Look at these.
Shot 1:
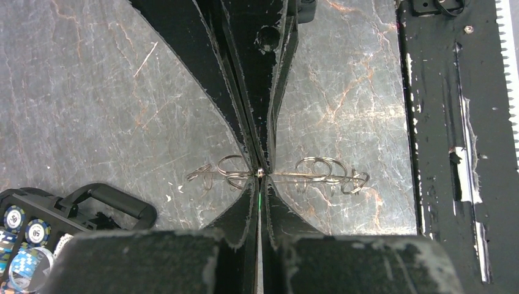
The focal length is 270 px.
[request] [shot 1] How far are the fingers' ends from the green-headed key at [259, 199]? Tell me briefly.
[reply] From the end effector fingertips to the green-headed key at [259, 199] it is 4.1cm.
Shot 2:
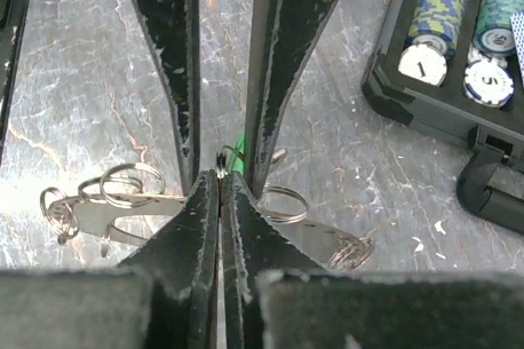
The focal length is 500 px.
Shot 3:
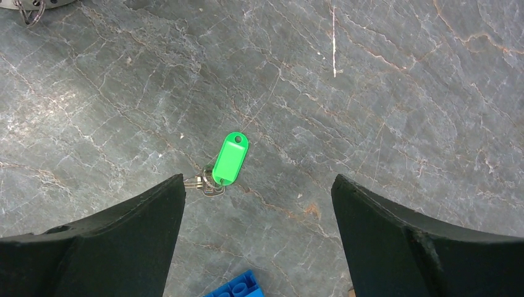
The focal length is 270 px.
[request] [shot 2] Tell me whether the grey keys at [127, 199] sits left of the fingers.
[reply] Yes.
